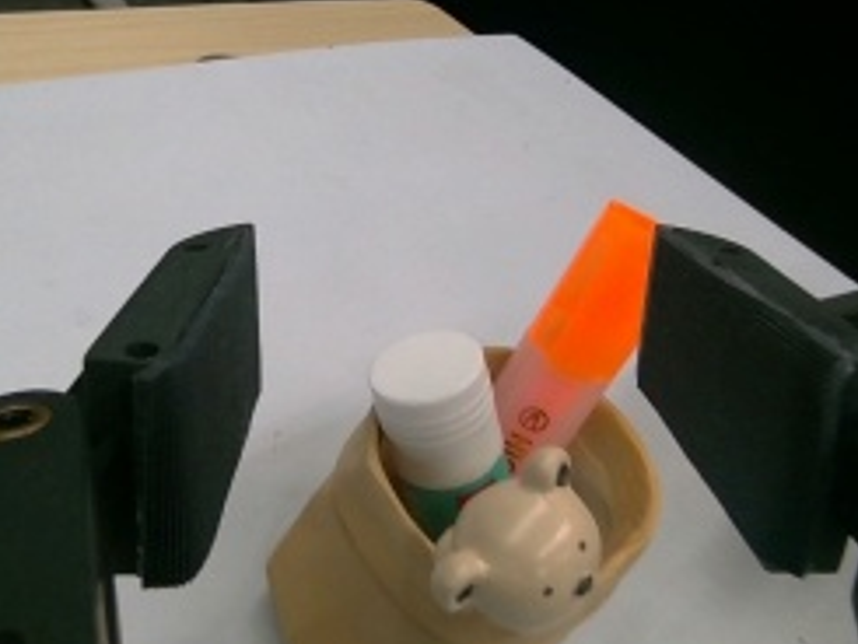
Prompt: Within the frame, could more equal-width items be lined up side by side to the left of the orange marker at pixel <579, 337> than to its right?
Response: yes

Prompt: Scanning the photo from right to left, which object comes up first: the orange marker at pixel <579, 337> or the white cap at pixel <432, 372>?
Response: the orange marker

